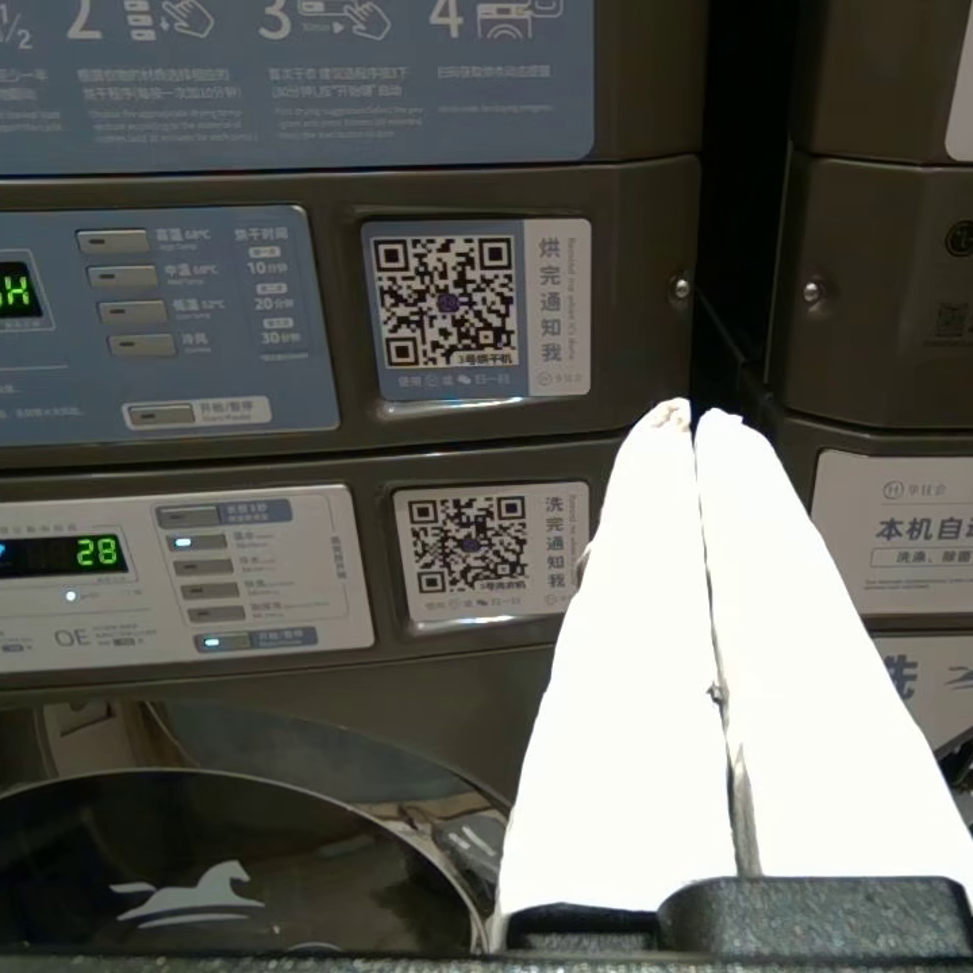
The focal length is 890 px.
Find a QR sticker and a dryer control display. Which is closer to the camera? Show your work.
QR sticker: pixel (445, 275), depth ~ 39.8 cm
Dryer control display: pixel (54, 585), depth ~ 45.5 cm
Compare the depths: 39.8 < 45.5
Answer: QR sticker
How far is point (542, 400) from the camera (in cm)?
43.6
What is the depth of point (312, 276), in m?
0.384
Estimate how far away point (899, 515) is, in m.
0.484
